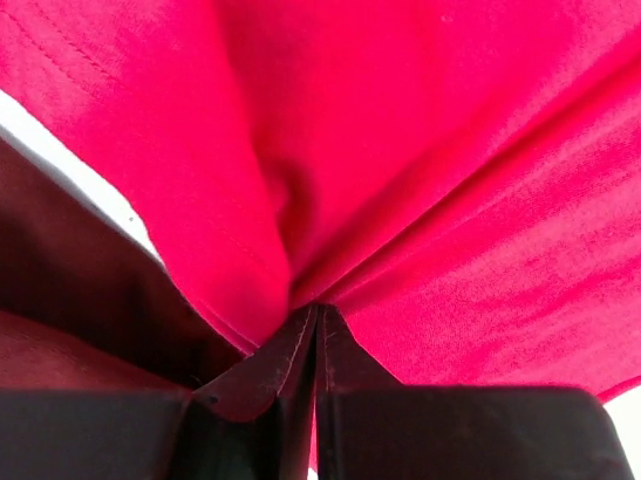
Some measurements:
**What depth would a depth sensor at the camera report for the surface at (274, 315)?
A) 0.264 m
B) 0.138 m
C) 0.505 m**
B

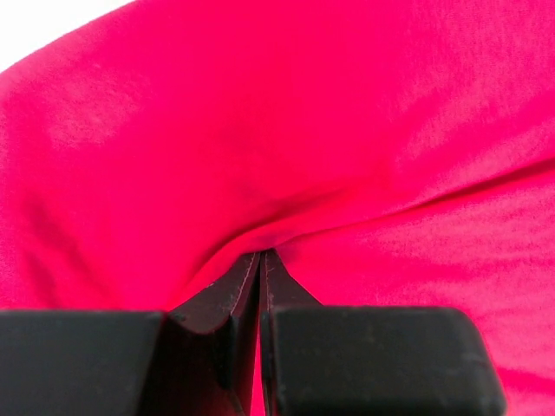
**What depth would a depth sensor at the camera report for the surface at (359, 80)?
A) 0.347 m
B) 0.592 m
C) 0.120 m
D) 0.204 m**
C

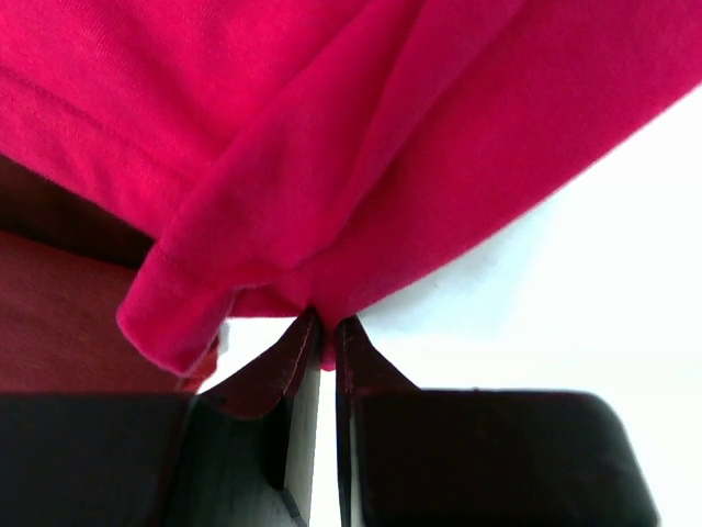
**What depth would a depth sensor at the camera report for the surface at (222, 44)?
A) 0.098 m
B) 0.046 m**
A

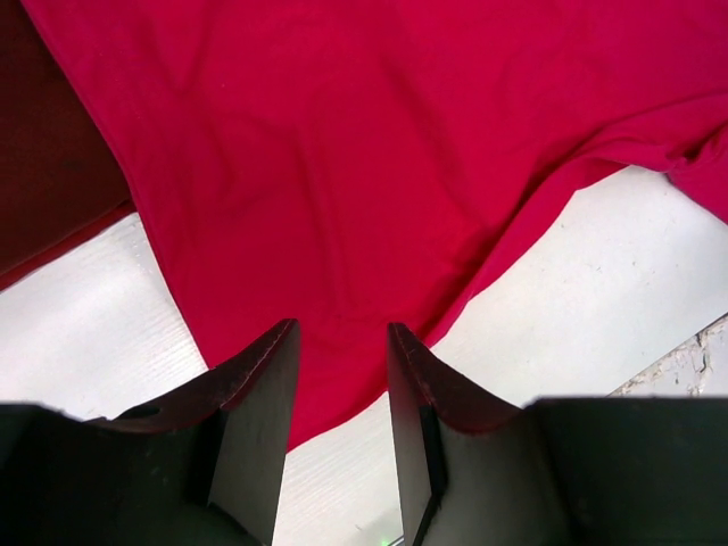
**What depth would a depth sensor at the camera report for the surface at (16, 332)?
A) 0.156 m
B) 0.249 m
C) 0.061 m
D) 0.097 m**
B

